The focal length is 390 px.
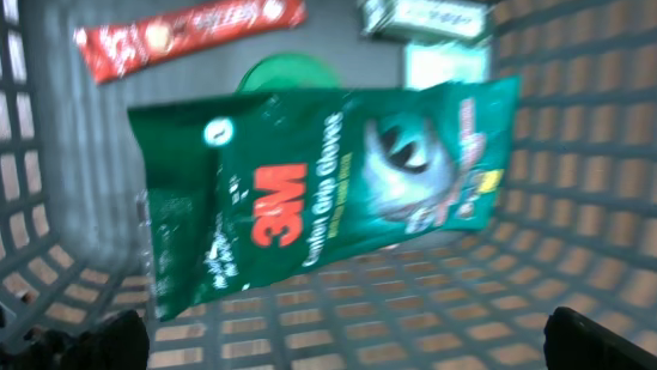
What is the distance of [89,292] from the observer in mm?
266

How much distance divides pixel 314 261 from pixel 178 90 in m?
0.16

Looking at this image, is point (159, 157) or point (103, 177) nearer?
point (159, 157)

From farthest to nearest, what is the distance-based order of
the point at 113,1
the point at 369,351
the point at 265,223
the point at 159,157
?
the point at 113,1 → the point at 265,223 → the point at 369,351 → the point at 159,157

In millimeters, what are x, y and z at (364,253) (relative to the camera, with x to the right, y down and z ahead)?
(30, 56, 319)

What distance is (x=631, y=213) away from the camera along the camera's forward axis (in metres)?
0.25

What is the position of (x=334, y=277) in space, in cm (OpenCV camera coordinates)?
(0.5, 7.0, 29.4)

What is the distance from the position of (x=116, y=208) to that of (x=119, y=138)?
0.05m

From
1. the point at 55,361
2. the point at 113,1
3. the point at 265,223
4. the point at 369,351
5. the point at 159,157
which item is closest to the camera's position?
the point at 55,361

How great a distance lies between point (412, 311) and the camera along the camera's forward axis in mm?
256

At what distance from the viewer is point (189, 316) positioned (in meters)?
0.25

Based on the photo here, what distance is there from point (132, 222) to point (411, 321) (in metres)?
0.21

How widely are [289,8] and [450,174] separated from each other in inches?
7.12

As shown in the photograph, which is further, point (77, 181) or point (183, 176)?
point (77, 181)

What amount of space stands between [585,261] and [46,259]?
1.192 ft

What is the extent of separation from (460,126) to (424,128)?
0.04m

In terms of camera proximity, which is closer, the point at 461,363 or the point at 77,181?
the point at 461,363

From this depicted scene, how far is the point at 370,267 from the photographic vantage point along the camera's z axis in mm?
310

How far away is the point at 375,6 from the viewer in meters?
0.29

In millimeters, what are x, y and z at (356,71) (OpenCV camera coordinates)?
(23, -93, 320)

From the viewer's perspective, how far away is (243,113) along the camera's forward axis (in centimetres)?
20.8

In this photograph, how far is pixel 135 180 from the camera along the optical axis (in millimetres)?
290

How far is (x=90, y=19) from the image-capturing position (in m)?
0.27
